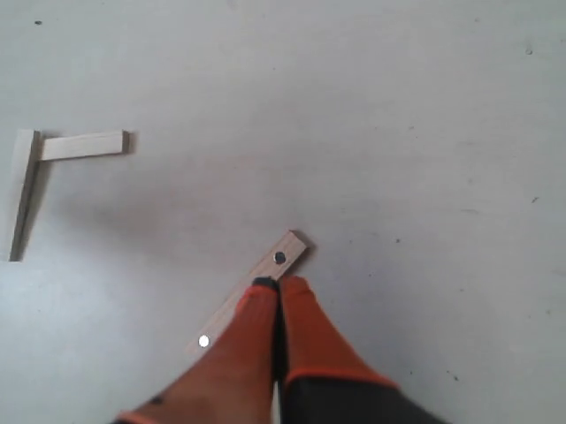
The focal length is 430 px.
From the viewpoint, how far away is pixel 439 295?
9.96 inches

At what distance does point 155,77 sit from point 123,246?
13.7 cm

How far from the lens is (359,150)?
0.284m

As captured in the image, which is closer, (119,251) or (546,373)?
(546,373)

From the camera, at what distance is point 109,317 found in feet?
1.059

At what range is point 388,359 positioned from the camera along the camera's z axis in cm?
25.6

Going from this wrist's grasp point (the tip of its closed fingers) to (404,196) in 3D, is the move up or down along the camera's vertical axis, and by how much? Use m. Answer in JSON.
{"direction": "up", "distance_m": 0.031}

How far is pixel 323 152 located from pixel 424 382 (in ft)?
0.496

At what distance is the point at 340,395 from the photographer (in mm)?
66

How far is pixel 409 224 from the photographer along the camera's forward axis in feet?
0.871

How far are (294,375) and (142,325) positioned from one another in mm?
267

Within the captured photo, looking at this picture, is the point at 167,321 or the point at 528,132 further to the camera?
the point at 167,321

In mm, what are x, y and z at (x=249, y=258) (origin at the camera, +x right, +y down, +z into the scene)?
(-22, 44, 296)

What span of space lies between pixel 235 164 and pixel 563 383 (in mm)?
232

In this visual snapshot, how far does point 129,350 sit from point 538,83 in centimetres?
31.7

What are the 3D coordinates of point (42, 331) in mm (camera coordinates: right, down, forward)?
(-185, 106, 340)

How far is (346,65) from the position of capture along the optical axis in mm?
299

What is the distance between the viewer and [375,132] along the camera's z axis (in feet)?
0.928

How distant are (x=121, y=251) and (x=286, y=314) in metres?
0.266

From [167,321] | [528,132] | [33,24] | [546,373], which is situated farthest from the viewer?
[33,24]

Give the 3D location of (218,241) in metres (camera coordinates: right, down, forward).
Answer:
(-0.044, 0.033, 0.305)

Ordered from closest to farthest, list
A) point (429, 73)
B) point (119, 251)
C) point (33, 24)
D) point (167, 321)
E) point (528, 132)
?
point (528, 132) < point (429, 73) < point (167, 321) < point (119, 251) < point (33, 24)

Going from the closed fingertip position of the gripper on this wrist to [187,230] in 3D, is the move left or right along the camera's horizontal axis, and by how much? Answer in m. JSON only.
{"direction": "left", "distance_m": 0.067}

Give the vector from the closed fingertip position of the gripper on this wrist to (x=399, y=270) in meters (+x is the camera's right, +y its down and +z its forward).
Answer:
(0.071, 0.014, 0.142)

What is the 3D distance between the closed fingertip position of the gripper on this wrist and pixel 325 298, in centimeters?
16.0

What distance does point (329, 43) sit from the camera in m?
0.306

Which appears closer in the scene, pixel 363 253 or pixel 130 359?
pixel 363 253
